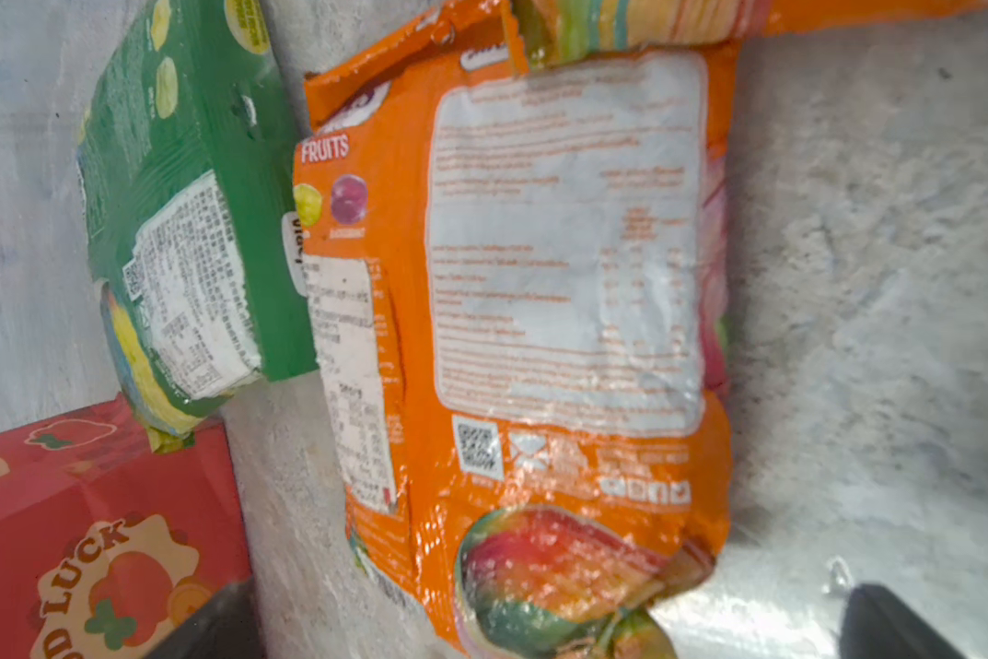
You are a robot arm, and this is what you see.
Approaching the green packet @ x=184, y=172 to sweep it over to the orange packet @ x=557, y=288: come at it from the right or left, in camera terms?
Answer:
Left
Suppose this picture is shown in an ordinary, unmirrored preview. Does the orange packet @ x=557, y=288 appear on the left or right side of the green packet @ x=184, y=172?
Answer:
Right
